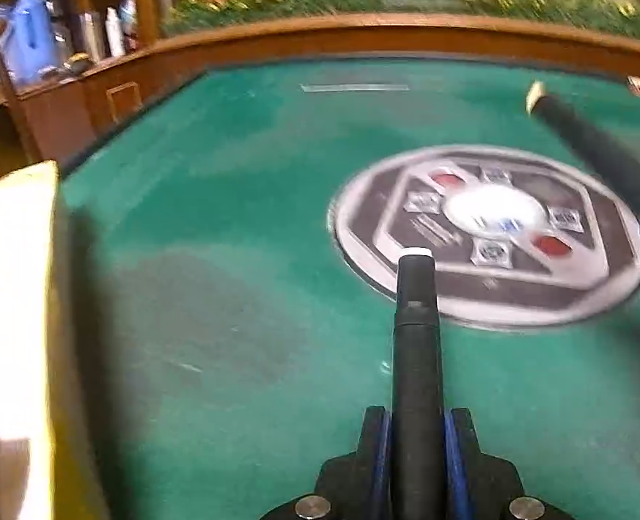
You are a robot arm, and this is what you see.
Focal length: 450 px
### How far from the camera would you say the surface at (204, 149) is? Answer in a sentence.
The surface at (204, 149) appears at a camera distance of 39.1 centimeters.

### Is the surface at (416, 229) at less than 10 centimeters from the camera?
Nope

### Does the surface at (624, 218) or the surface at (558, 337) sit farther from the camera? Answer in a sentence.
Given the surface at (624, 218) and the surface at (558, 337), the farther one from the lens is the surface at (624, 218).

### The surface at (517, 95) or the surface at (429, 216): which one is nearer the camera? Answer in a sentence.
Of the surface at (517, 95) and the surface at (429, 216), the camera is closer to the surface at (429, 216).

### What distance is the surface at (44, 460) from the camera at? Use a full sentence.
The distance between the camera and the surface at (44, 460) comes out to 10.4 centimeters.

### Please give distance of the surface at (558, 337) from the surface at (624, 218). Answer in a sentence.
The distance of the surface at (558, 337) from the surface at (624, 218) is about 12.7 centimeters.

